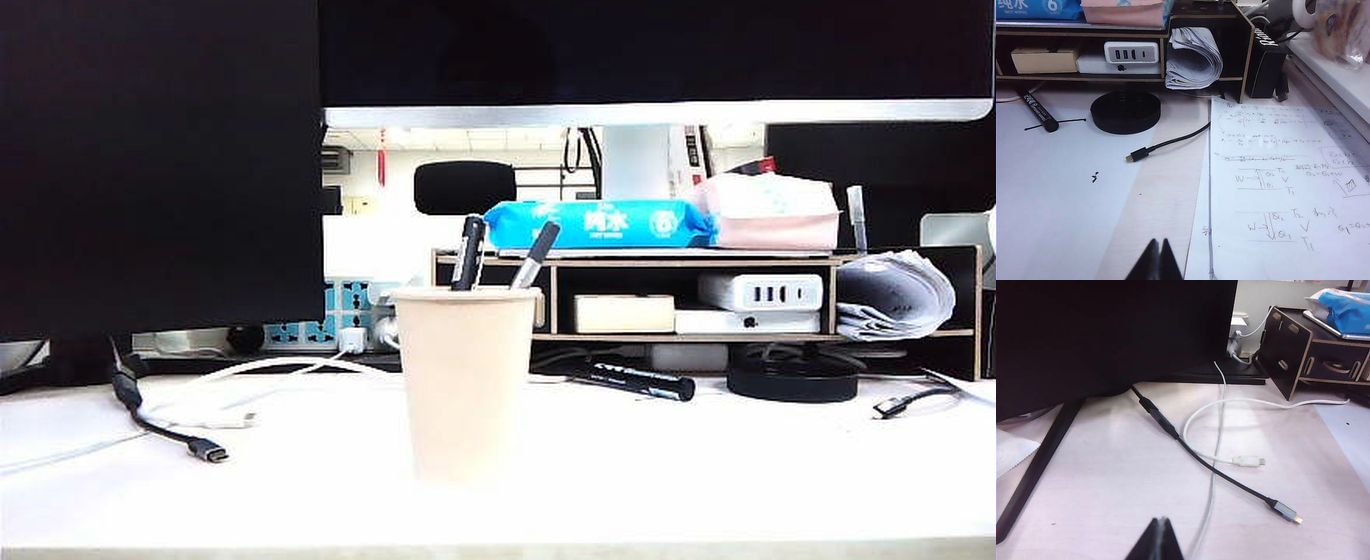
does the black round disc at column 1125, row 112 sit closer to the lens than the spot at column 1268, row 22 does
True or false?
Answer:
true
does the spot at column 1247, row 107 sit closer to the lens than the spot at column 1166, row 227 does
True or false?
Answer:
false
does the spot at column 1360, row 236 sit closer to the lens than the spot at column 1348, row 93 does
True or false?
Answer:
true
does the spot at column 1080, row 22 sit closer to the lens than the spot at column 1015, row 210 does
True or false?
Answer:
false
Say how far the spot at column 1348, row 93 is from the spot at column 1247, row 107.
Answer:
They're about 14.0 centimeters apart.
